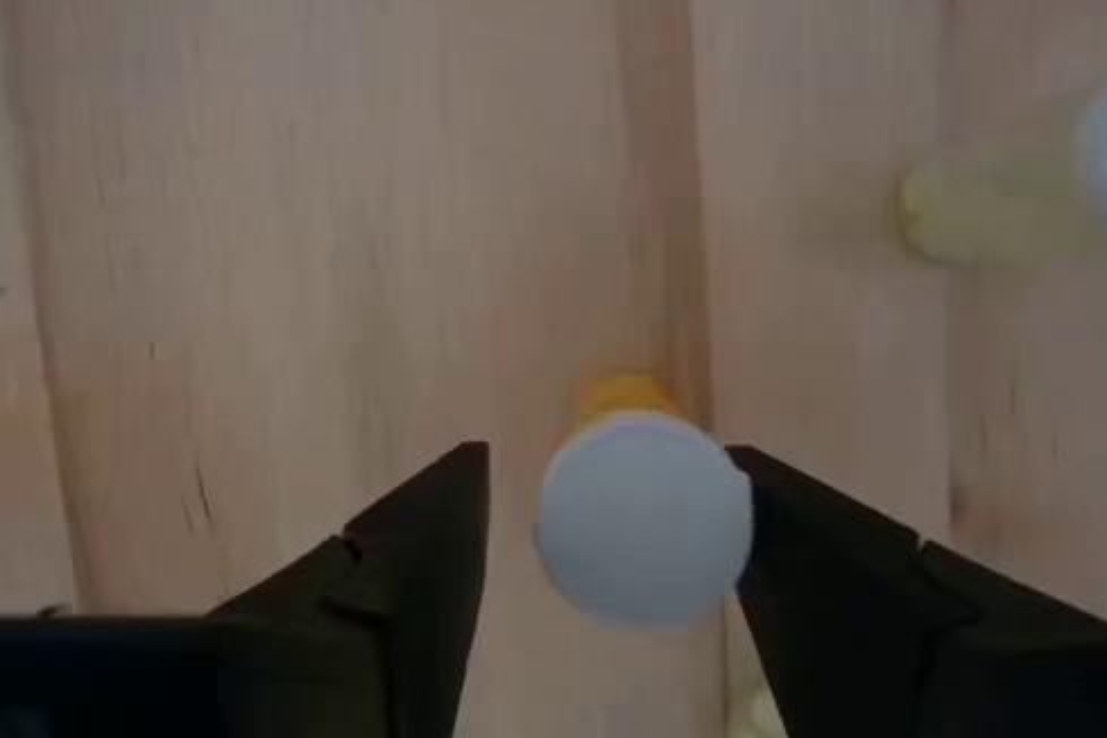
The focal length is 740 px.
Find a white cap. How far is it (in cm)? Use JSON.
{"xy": [646, 510], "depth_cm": 8.8}
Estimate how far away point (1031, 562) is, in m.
0.155
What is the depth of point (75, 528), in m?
0.160
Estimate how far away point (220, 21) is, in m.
0.148
